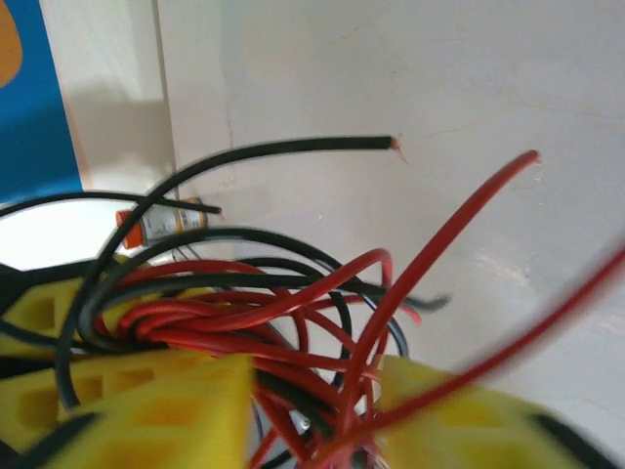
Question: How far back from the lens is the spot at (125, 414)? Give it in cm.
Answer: 7 centimeters

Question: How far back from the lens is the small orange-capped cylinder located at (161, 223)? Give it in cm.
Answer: 50 centimeters

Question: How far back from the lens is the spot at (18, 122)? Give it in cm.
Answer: 52 centimeters

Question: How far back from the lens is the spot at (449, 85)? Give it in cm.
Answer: 20 centimeters

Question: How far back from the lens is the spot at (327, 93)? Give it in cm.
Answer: 28 centimeters

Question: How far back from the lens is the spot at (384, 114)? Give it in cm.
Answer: 24 centimeters

